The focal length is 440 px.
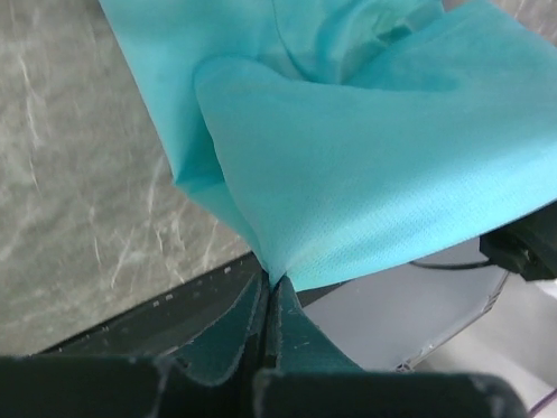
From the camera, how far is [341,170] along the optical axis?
169mm

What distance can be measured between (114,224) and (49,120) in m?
0.08

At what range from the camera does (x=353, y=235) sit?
15.5cm

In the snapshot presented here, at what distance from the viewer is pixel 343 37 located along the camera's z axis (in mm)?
280

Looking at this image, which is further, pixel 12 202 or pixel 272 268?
pixel 12 202

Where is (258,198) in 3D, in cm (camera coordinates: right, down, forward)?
(-0.7, -0.4, 16.2)

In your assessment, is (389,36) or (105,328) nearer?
(389,36)

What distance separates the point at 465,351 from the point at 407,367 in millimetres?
400

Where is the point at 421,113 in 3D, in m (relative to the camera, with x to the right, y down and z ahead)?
(0.065, -0.043, 0.200)

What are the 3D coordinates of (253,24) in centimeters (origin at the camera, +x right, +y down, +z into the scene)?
(-1.4, -10.3, 25.1)

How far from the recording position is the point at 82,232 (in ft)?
0.90

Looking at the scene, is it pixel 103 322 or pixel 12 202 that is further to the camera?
pixel 103 322

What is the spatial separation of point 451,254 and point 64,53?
0.57 meters

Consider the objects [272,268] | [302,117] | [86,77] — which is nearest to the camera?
[272,268]

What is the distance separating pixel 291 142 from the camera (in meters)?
0.18

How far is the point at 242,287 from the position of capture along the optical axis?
39.2 cm

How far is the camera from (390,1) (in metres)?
0.29

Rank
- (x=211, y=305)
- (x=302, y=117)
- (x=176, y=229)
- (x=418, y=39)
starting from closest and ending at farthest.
(x=302, y=117), (x=418, y=39), (x=176, y=229), (x=211, y=305)

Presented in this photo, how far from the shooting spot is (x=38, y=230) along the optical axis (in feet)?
0.84

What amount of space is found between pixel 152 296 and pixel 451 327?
74.2cm

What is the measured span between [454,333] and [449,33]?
32.18 inches

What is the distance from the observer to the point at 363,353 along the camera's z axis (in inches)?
27.10

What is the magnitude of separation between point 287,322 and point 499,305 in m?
1.08
